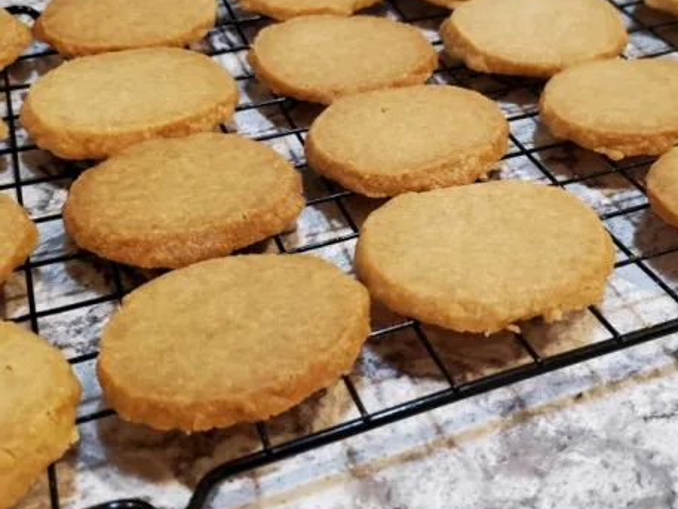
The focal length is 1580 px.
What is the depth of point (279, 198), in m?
0.408
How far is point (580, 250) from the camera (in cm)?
38.8
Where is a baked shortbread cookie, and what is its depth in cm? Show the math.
Position in the image: (230, 342)
Edge pixels: (100, 377), (367, 303)
Size in the image = sqrt((367 - 100)**2 + (377 - 303)**2) = 277 px
True size ~ 6.3 cm
Depth = focal length * true size / size in the image = 1580 * 6.3 / 277 = 35.9 cm
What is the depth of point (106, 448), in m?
0.353
